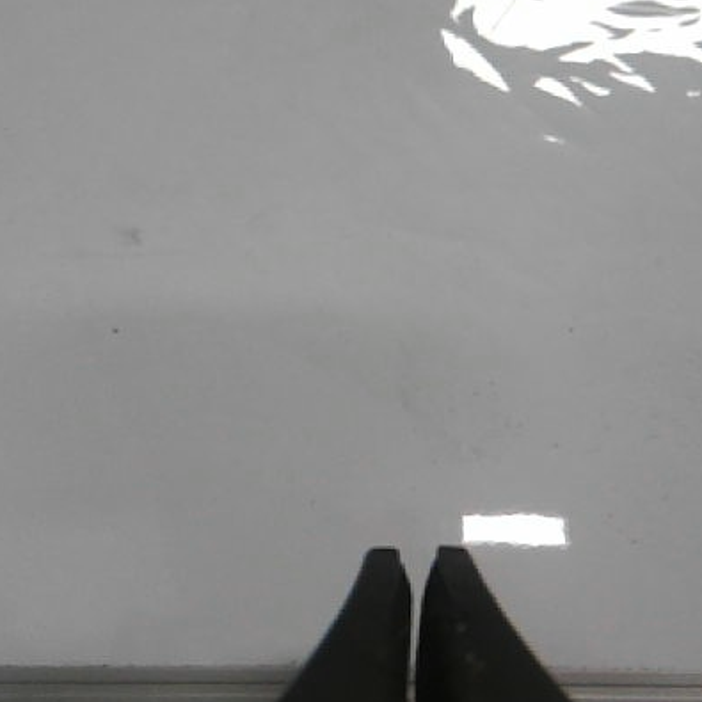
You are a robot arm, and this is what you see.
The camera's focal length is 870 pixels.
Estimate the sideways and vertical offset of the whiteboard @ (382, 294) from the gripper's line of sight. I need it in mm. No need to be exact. left: 5mm and up: 29mm
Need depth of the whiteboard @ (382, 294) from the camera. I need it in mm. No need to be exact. about 155mm
